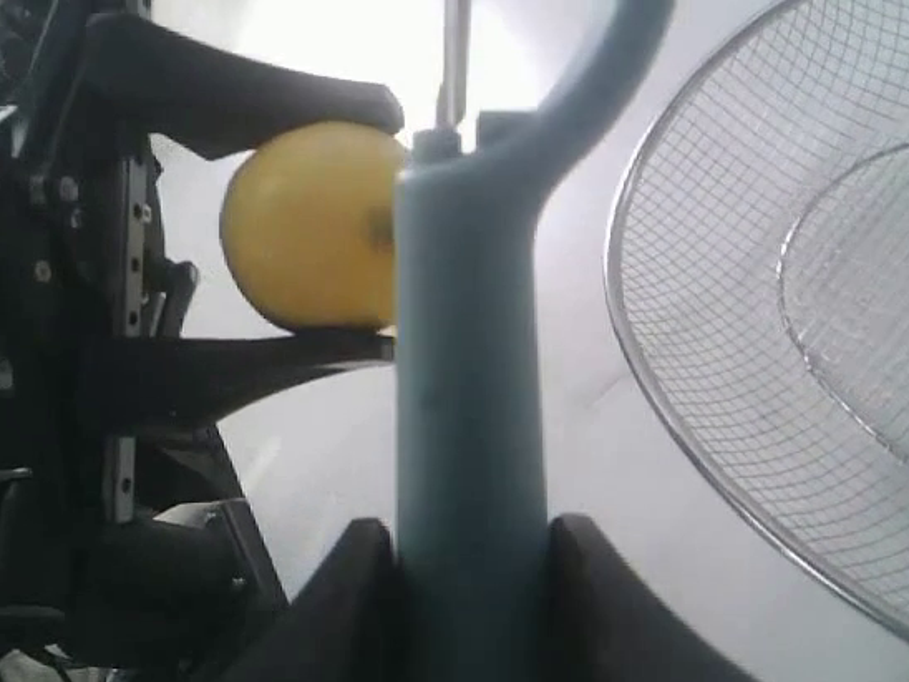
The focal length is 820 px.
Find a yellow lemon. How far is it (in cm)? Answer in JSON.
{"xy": [309, 248], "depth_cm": 19.2}
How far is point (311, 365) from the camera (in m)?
0.208
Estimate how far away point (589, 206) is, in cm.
46.8
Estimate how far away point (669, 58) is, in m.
0.459
